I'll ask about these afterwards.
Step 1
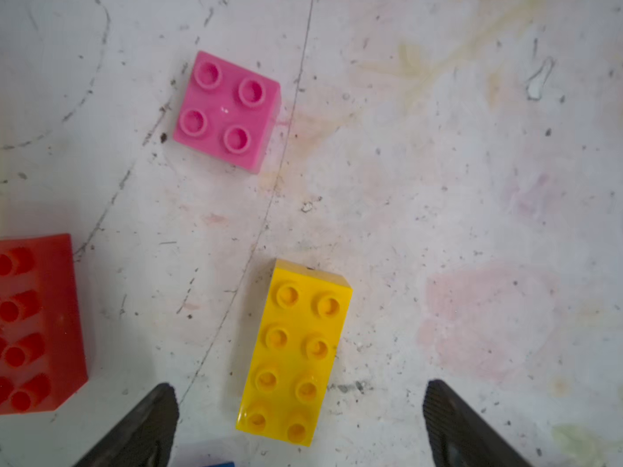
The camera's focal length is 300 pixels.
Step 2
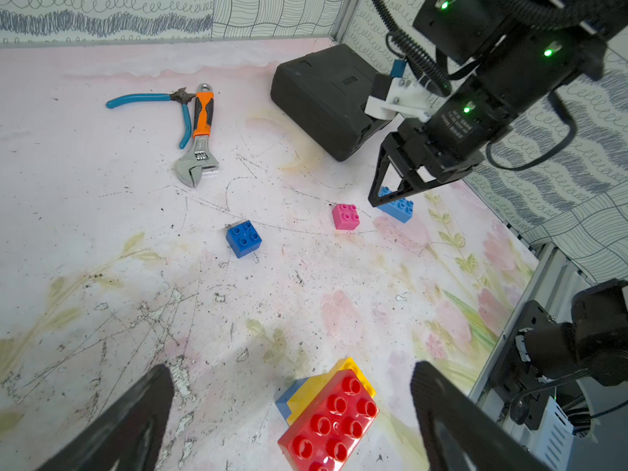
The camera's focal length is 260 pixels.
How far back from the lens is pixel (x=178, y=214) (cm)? About 31.6 cm from the camera.
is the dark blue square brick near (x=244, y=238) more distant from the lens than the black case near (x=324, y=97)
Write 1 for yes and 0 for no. 0
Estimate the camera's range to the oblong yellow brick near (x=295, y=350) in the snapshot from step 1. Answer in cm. Around 11.7 cm.
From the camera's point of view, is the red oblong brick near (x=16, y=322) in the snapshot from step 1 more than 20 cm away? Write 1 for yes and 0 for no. 0
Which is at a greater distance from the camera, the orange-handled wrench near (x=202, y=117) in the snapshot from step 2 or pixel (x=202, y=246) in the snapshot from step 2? Probably the orange-handled wrench near (x=202, y=117) in the snapshot from step 2.
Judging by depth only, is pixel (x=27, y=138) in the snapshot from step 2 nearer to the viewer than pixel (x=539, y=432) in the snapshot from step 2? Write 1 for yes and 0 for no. 1
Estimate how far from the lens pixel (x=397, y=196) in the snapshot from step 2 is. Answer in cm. Its depth is about 31.6 cm.
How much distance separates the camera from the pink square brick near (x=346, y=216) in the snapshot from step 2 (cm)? 39.8 cm from the camera.
